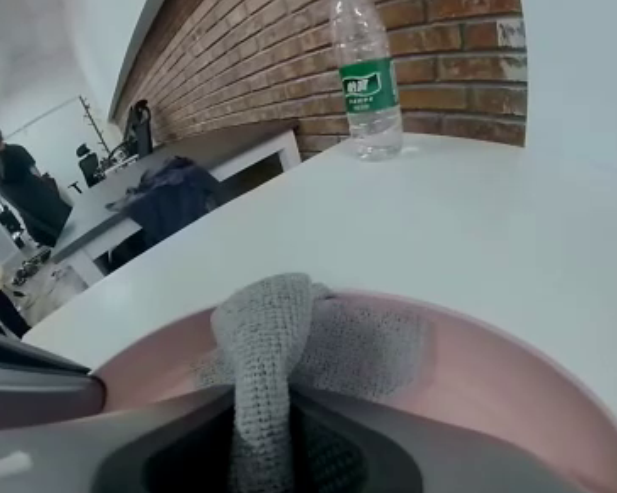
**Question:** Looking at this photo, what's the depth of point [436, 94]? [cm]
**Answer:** ~47.7 cm

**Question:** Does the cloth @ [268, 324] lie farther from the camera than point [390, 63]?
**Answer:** No

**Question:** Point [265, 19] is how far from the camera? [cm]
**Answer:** ~62.1 cm

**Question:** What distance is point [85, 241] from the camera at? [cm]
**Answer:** ~46.8 cm

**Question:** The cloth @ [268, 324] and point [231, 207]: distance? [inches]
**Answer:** ~9.5 in

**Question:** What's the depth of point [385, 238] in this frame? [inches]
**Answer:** ~7.7 in

